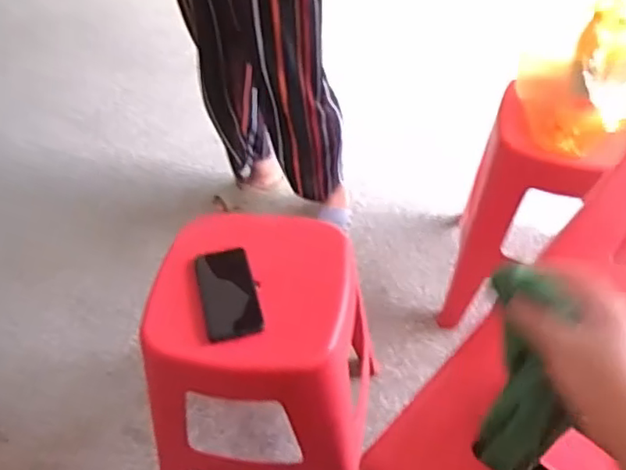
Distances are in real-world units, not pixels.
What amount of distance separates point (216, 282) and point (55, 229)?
1.021 metres

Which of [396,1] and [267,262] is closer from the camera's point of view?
[267,262]

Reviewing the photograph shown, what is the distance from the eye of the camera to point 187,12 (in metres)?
1.151

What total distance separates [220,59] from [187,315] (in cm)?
58.5

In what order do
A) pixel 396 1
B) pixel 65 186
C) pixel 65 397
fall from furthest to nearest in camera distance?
pixel 396 1 > pixel 65 186 > pixel 65 397

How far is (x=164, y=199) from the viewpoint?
5.851 ft

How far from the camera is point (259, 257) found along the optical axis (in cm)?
92.0

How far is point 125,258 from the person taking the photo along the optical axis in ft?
5.845

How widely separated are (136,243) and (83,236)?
148 millimetres

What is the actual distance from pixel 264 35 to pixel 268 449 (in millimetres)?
795

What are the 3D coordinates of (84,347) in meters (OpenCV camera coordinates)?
(-0.511, 0.251, 1.376)

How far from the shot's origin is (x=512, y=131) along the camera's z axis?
1.094 m

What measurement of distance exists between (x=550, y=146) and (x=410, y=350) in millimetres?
514

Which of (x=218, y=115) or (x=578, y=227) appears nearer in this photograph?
(x=578, y=227)

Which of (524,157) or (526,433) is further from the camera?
(524,157)

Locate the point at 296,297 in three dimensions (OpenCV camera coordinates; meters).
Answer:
(-0.024, 0.088, 0.876)

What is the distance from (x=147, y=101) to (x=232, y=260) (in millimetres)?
1329

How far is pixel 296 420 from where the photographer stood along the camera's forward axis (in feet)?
2.876

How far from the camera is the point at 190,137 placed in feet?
6.351

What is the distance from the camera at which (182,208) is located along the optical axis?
178.6 cm

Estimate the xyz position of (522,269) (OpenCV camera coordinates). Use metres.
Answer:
(0.162, 0.027, 0.476)

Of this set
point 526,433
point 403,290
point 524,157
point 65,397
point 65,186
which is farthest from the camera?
point 65,186

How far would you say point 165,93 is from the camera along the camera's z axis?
6.857 feet
